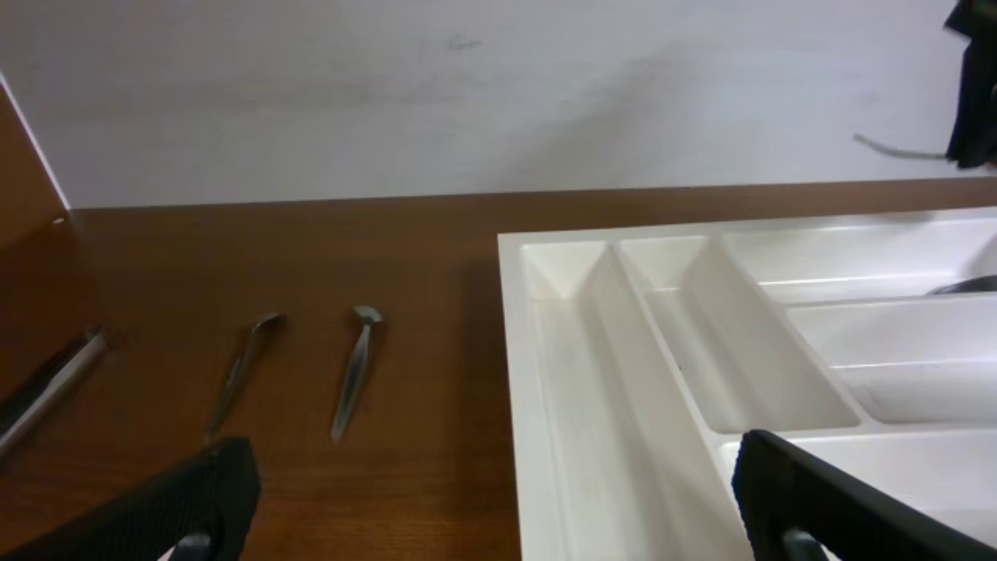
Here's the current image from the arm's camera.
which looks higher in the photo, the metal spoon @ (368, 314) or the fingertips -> In the photo, the metal spoon @ (368, 314) appears higher than the fingertips.
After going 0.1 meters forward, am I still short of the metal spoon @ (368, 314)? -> yes
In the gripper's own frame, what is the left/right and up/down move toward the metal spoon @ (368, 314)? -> Move the gripper 10.9 centimeters to the left and 13.5 centimeters down.
